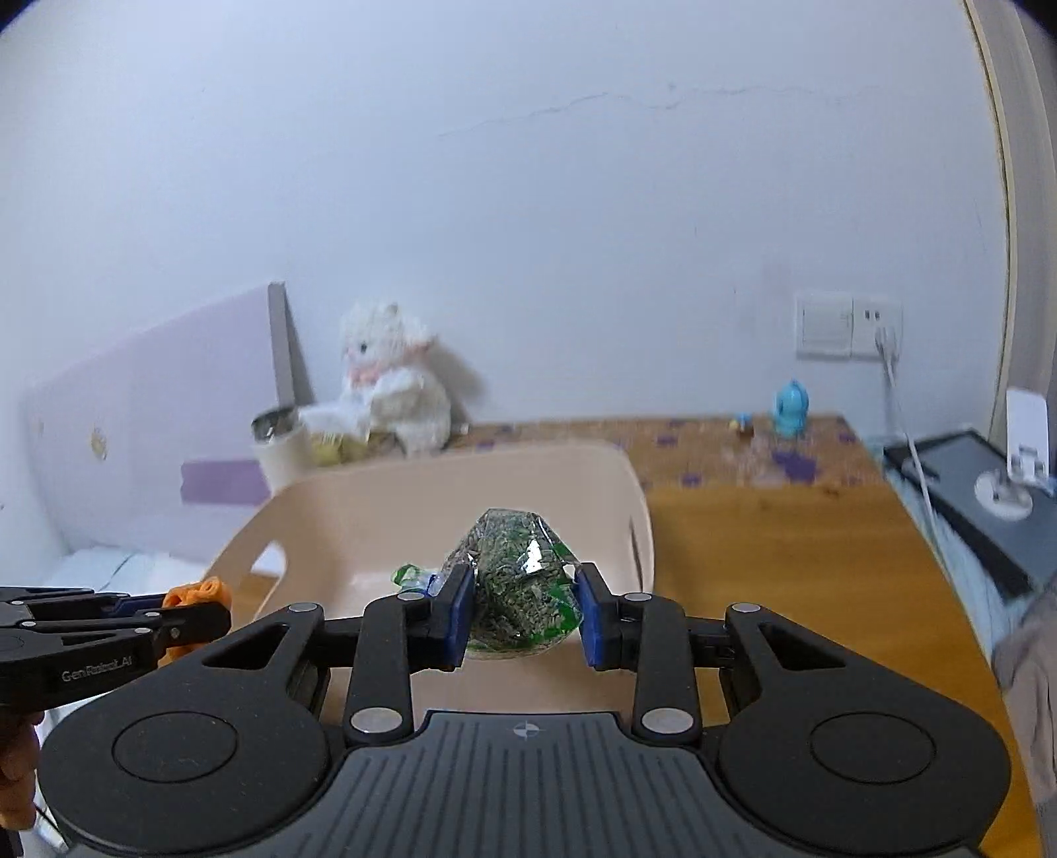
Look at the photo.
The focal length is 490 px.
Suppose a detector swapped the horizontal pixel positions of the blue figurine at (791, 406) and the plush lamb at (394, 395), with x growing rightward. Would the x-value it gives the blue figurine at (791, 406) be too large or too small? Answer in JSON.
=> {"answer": "too small"}
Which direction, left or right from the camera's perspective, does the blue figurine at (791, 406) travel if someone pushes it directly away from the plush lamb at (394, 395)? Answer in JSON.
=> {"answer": "right"}
